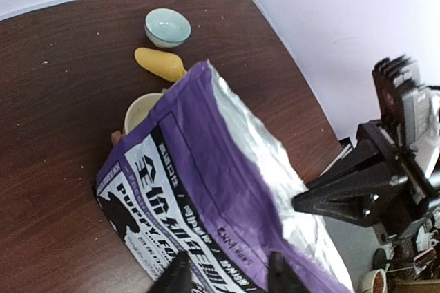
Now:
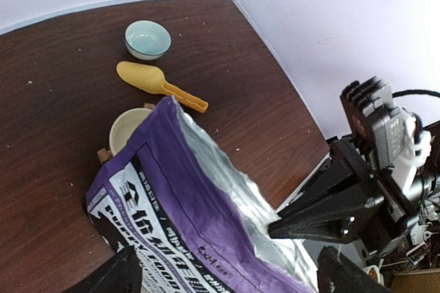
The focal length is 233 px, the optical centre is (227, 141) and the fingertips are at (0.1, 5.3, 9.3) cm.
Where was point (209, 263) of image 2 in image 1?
[227, 248]
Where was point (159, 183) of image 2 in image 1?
[181, 155]
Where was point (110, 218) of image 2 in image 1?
[122, 198]
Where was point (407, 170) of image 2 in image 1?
[432, 150]
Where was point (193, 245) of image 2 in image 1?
[212, 226]
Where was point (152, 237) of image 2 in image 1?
[167, 217]
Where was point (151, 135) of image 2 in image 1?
[178, 103]
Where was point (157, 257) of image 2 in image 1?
[169, 242]
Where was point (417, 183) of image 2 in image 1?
[438, 172]
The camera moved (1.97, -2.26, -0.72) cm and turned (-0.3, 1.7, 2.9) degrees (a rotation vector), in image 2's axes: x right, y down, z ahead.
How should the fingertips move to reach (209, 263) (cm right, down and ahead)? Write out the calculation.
Same point in image 1: (227, 248)
Lens distortion: too large to triangulate
Depth: about 16.0 cm
Right of the camera: about -1.4 cm
Down from the camera: about 9.3 cm
From the fingertips = (right, down, depth) - fingertips = (-1.4, 9.3, 16.0) - (0.1, 5.3, 9.3) = (-1.5, 4.0, 6.7) cm
Is that point where the fingertips would close? no
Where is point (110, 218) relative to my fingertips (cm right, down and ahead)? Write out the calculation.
Same point in image 1: (122, 198)
Lens distortion: too large to triangulate
Depth: about 23.2 cm
Right of the camera: about -13.2 cm
Down from the camera: about 8.7 cm
From the fingertips = (right, down, depth) - fingertips = (-13.2, 8.7, 23.2) - (0.1, 5.3, 9.3) = (-13.3, 3.4, 13.9) cm
Is that point where the fingertips would close? no
